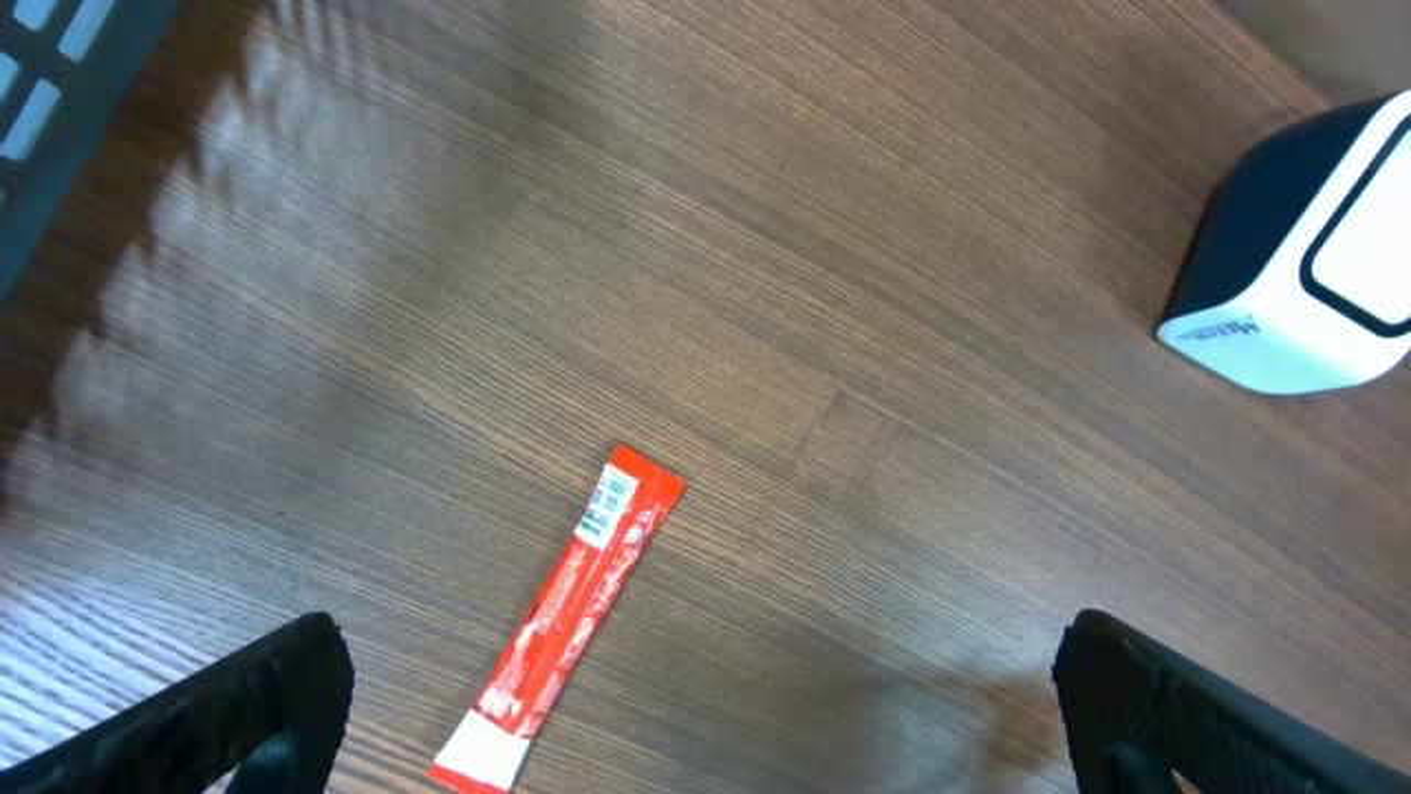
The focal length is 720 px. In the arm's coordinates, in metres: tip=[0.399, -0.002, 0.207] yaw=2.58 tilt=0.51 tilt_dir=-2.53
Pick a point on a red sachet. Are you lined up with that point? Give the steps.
Red sachet: at (569, 618)
Spot straight below the gripper: (595, 482)
Gap right in the picture ≈ -0.010 m
Gap up in the picture ≈ -0.059 m
Picture right, in the arm's axes = (cos(yaw), sin(yaw)) = (cos(2.58), sin(2.58)) = (-0.846, 0.533)
Picture up, in the arm's axes = (-sin(yaw), cos(yaw)) = (-0.533, -0.846)
Move = gap right × picture right + gap up × picture up = -0.010 × (-0.846, 0.533) + (-0.059) × (-0.533, -0.846) = (0.040, 0.045) m
New position = tip + move = (0.399, -0.002) + (0.040, 0.045) = (0.439, 0.043) m
Distance to move = √(0.040² + 0.045²) = 0.060 m
Lined up (within 0.02 m)? 0.060 ≥ 0.02, so no
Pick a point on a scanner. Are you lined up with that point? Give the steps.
Scanner: at (1301, 252)
Spot straight below the gripper: (595, 482)
Gap right in the picture ≈ 0.296 m
Gap up in the picture ≈ 0.101 m
Picture right, in the arm's axes = (cos(yaw), sin(yaw)) = (cos(2.58), sin(2.58)) = (-0.846, 0.533)
Picture up, in the arm's axes = (-sin(yaw), cos(yaw)) = (-0.533, -0.846)
Move = gap right × picture right + gap up × picture up = 0.296 × (-0.846, 0.533) + 0.101 × (-0.533, -0.846) = (-0.304, 0.072) m
New position = tip + move = (0.399, -0.002) + (-0.304, 0.072) = (0.095, 0.070) m
Distance to move = √((-0.304)² + 0.072²) = 0.312 m
Lined up (within 0.02 m)? 0.312 ≥ 0.02, so no
